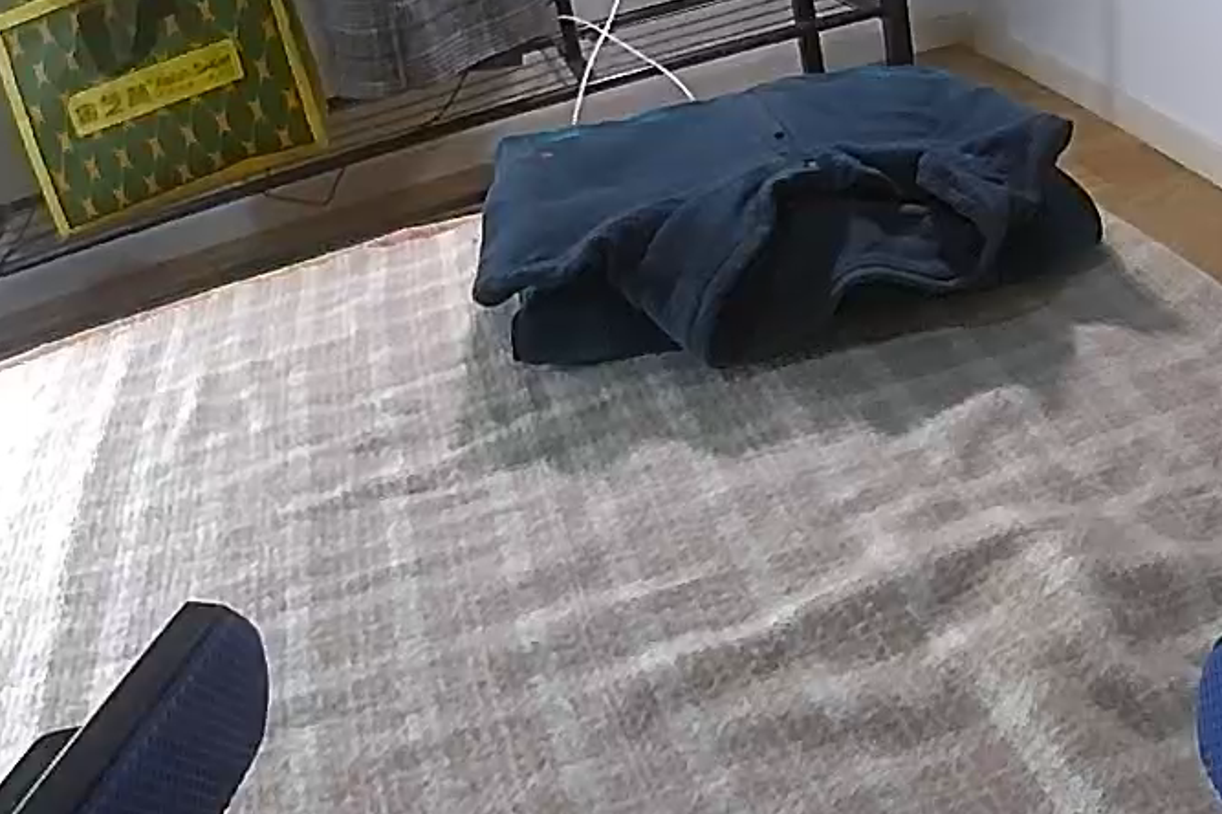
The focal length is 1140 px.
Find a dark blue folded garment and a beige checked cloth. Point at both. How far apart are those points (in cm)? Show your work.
Dark blue folded garment: pixel (785, 217), depth: about 56.2 cm
Beige checked cloth: pixel (717, 662), depth: about 39.4 cm
Offset in the image plane: about 17.3 cm
Depth offset = 56.2 - 39.4 = 16.8 cm
Total distance = sqrt(offset in the image plane^2 + depth offset^2) = sqrt(17.3^2 + 16.8^2) = 24.1 cm
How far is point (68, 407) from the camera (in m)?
0.644
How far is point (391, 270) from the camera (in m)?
0.732
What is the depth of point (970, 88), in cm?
68.6
